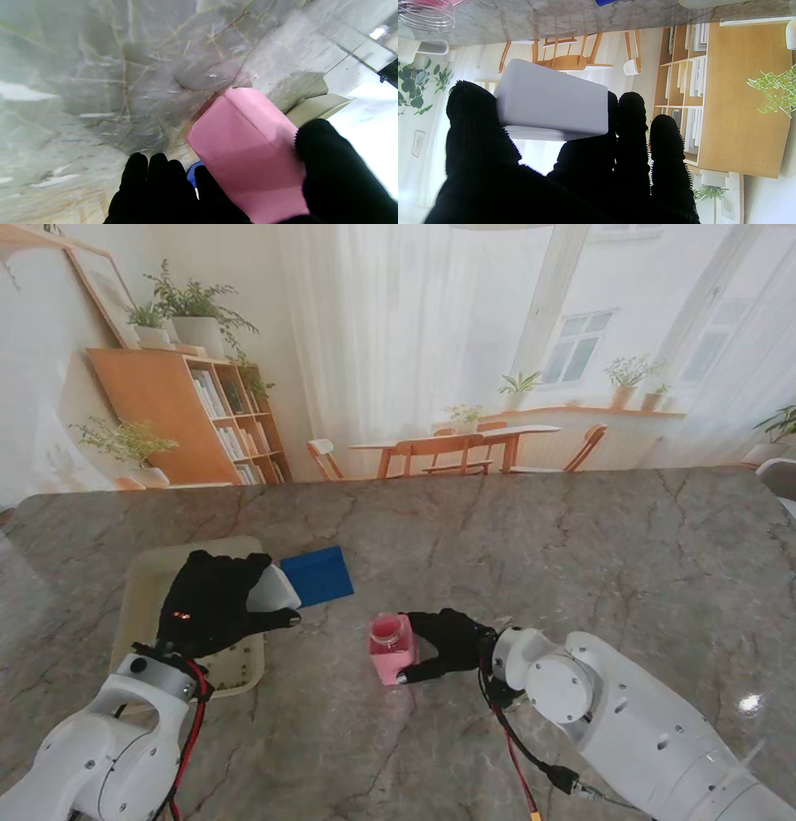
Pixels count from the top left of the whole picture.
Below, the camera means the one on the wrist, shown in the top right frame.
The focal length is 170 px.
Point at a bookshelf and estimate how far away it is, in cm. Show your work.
Position in the image: (724, 94)
Opposite edges: (715, 170), (731, 27)
Size in pixels = sqrt((731 - 715)^2 + (170 - 27)^2) = 144 px
Physical size: about 34.3 cm
Distance = focal length * physical size / size in pixels = 170 * 34.3 / 144 = 40.5 cm
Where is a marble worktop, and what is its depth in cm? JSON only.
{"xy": [553, 18], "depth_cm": 45.9}
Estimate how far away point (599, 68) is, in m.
0.530
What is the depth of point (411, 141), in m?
0.872
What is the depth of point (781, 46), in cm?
36.1
